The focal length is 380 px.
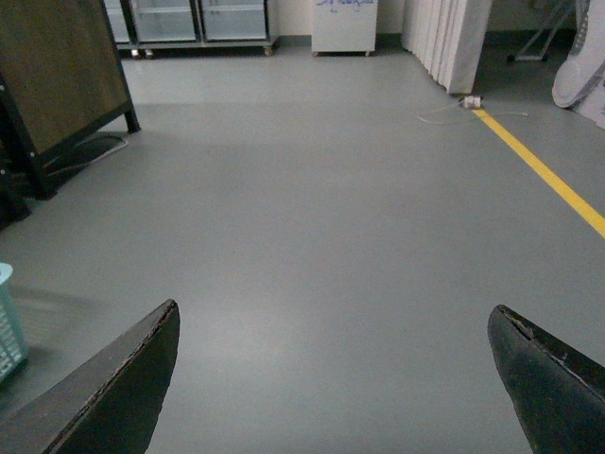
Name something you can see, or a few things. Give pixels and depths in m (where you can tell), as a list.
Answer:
- basket [8,323]: 0.645 m
- white panel [455,37]

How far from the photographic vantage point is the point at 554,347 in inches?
3.13

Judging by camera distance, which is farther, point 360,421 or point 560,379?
point 360,421

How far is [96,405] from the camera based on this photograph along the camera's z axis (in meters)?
0.065

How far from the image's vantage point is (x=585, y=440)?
7.0cm

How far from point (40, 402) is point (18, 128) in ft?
4.594

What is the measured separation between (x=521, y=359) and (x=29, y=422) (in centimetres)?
9.8

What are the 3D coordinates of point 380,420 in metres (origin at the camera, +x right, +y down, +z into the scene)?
(0.121, 0.294, 0.582)

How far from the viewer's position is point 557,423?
7.7 centimetres

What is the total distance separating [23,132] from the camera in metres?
1.157

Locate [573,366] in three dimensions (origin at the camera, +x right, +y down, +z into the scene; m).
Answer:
(0.054, 0.027, 0.074)

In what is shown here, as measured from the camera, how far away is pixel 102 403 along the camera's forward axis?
6.7cm

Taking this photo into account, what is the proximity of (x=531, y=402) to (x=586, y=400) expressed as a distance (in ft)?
0.051

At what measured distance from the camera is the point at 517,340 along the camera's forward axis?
87 millimetres

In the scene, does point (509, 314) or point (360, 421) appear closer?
point (509, 314)

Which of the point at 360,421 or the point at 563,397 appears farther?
the point at 360,421

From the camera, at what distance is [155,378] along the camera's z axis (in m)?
0.085

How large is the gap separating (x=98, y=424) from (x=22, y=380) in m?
0.798
